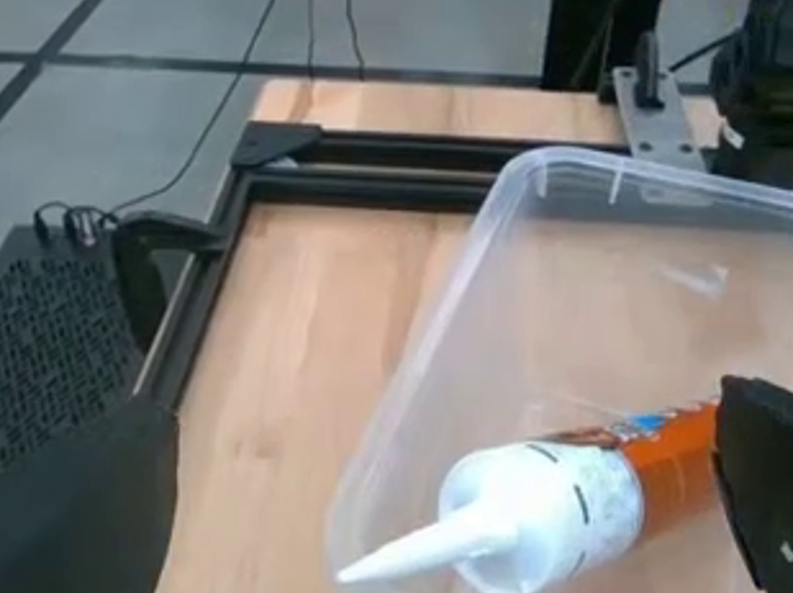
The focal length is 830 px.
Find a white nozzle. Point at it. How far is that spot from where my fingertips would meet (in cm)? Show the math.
Where the fingertips would meet: at (440, 405), depth: about 11.0 cm
White nozzle: at (440, 542), depth: about 25.2 cm
Ahead = object depth - fingertip depth = 25.2 - 11.0 = 14.2 cm
Right of the fingertips: about 1.3 cm
Down from the fingertips: about 6.7 cm
Total distance = sqrt(ahead^2 + right^2 + down^2) = sqrt(14.2^2 + 1.3^2 + 6.7^2) = 15.8 cm
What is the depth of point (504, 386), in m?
0.448
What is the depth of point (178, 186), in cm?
203.6
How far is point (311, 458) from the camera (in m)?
0.448
